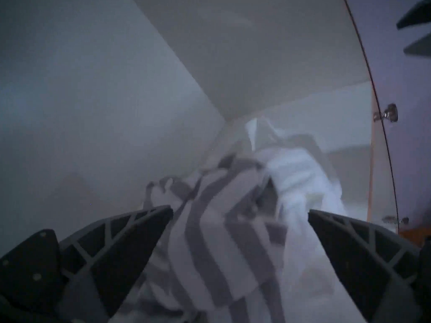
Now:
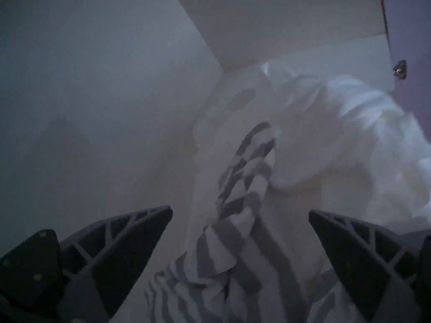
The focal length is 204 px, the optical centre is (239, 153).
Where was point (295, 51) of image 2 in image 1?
[287, 101]
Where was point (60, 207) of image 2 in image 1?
hidden
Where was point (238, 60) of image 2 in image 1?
[236, 109]
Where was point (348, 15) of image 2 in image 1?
[333, 66]
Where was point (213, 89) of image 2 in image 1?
[213, 136]
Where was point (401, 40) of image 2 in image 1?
[389, 85]
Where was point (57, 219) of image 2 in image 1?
hidden
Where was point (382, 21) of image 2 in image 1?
[367, 69]
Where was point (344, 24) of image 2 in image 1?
[330, 75]
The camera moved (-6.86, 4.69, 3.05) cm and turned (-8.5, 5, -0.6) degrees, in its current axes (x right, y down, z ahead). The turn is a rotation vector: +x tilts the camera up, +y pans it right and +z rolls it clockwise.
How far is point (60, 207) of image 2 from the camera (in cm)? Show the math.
Same point in image 1: hidden, so can't triangulate
Depth ≈ 34.3 cm
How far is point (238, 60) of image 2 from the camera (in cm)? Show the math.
Same point in image 1: (236, 109)
Lens distortion: small
Without the rotation = (236, 109) rotated by (8.5, -5, 0.6) degrees = (218, 76)
Disparity in x = 218 − 238 = -20 px
Pixels from centre = 218 − 239 = -21 px
Depth = (focal length × move right − pixels from centre × move ahead) / disparity = (204 × (-6.86) − (-21) × 3.05) / (-20) = (-1399.44 − (-64.05)) / (-20) = -1335.39 / (-20) = 66.8 cm
